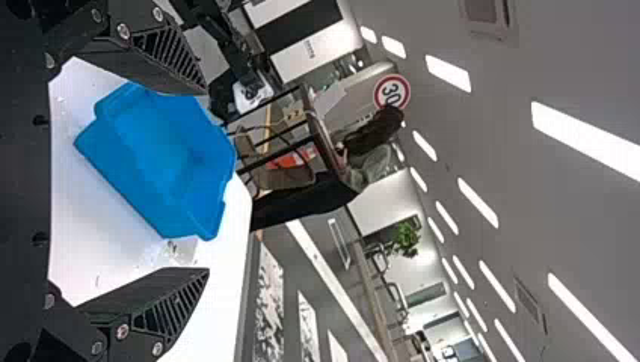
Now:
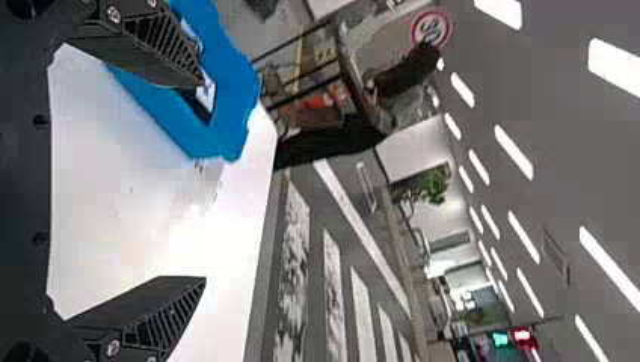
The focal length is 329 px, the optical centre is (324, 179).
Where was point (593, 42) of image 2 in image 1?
[534, 105]
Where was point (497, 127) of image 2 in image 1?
[460, 180]
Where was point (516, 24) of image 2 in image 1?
[467, 89]
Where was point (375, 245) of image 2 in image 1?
[350, 303]
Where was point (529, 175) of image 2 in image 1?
[494, 224]
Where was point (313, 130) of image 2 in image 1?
[284, 189]
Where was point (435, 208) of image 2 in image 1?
[408, 261]
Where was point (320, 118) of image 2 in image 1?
[291, 177]
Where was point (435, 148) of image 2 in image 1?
[404, 201]
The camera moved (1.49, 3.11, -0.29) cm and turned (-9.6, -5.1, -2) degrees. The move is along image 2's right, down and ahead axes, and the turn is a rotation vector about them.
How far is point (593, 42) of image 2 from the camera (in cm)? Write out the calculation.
In image 1: (534, 105)
Lens distortion: small
Corrected for the turn = (534, 105) rotated by (9.6, 5.1, 2) degrees = (595, 46)
Disparity in y = 46 - 42 = 4 px, too small to triangulate
Estimated depth ≈ 244.0 cm
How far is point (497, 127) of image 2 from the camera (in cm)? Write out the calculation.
In image 1: (460, 180)
Lens distortion: small
Corrected for the turn = (460, 180) rotated by (9.6, 5.1, 2) degrees = (499, 129)
Disparity in x = 499 - 497 = 2 px, too small to triangulate
Estimated depth ≈ 494.8 cm
